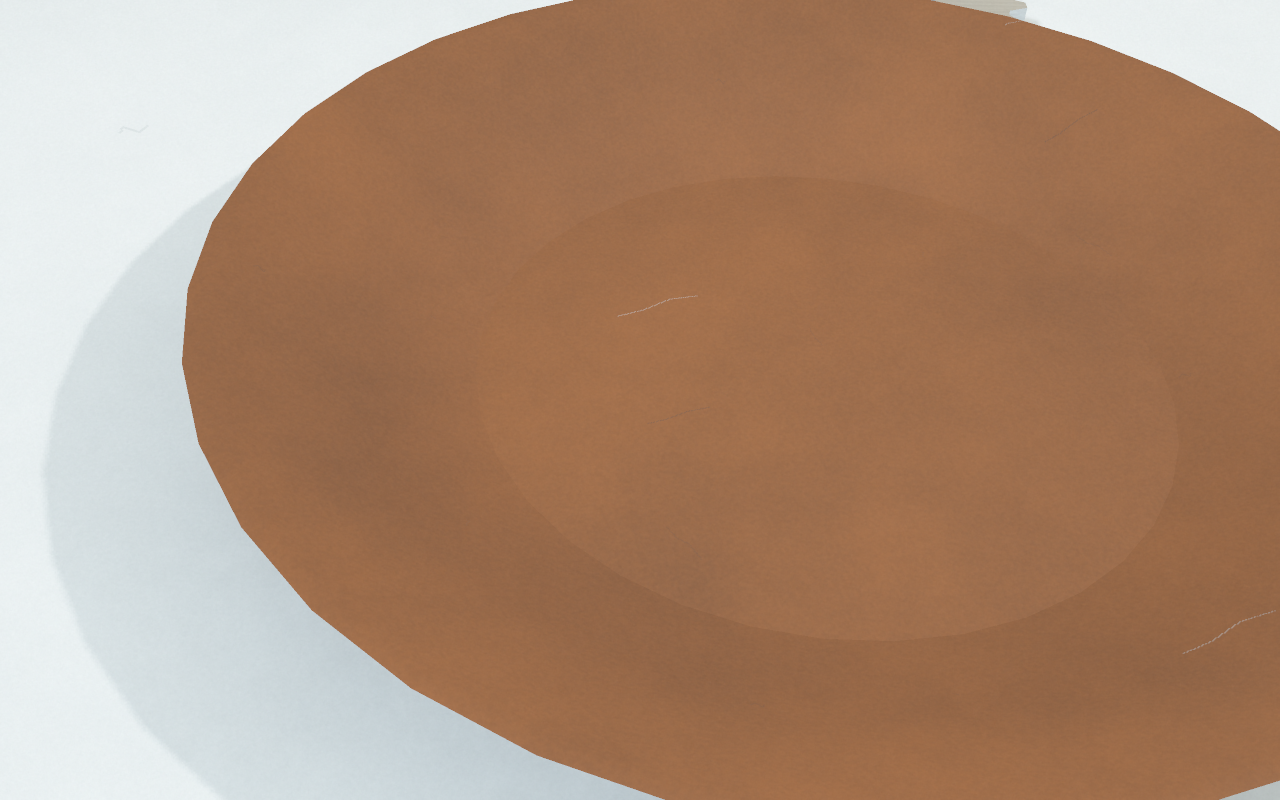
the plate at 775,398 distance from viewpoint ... 264 millimeters
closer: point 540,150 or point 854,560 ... point 854,560
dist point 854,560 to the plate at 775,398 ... 38 millimeters
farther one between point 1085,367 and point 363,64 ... point 363,64
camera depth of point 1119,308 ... 288 millimeters
